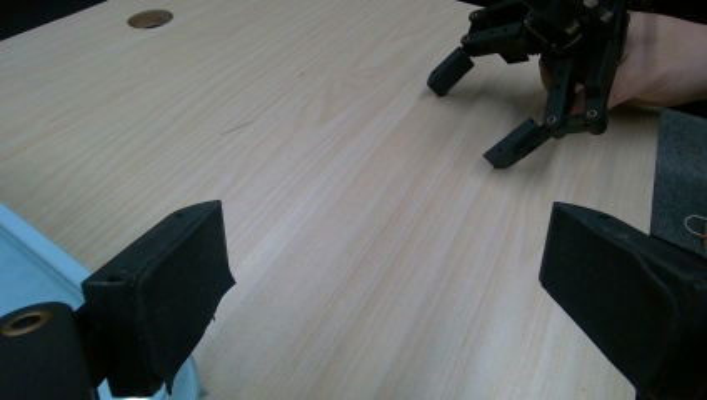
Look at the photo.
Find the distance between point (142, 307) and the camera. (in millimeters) Approximately 61mm
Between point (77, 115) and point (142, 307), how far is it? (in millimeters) Approximately 321mm
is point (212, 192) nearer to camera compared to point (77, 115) Yes
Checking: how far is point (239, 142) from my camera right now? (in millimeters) Approximately 282mm
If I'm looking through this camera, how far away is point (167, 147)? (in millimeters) Approximately 277mm
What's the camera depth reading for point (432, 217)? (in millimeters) Approximately 240mm
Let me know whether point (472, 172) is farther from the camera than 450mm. No
